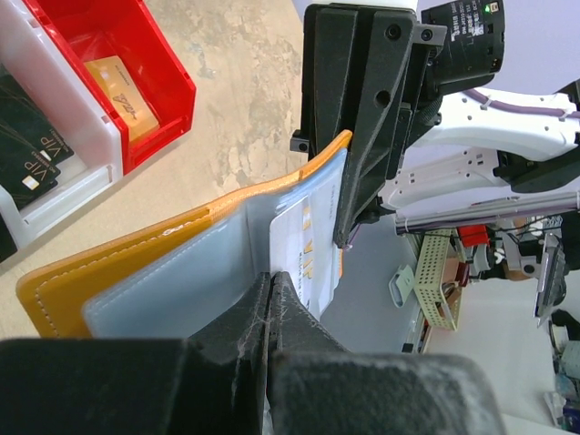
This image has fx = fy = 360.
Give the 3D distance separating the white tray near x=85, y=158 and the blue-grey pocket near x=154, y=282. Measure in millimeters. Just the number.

324

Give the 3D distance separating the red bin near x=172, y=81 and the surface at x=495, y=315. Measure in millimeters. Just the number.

3353

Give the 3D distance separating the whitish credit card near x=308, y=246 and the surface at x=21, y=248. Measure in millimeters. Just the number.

281

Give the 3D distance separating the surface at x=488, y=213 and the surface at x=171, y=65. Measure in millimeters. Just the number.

798

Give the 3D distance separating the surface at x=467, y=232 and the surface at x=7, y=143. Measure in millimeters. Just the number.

1216

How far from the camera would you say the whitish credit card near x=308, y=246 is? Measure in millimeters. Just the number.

162

